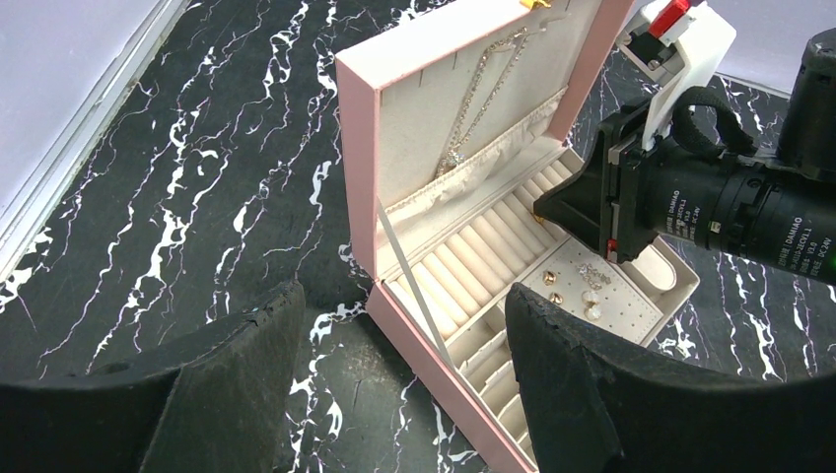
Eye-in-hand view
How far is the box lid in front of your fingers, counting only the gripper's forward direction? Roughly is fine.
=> 8 centimetres
